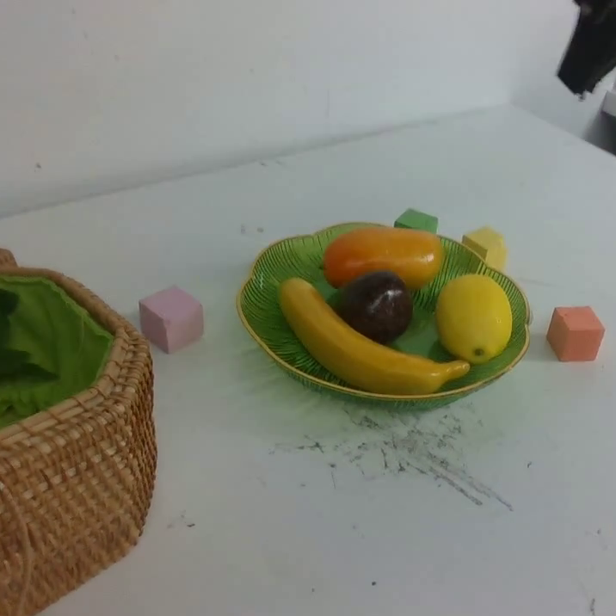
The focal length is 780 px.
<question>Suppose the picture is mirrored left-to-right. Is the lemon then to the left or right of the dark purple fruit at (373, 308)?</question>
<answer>Left.</answer>
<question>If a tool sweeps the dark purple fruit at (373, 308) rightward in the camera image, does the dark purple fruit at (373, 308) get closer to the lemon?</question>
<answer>Yes.</answer>
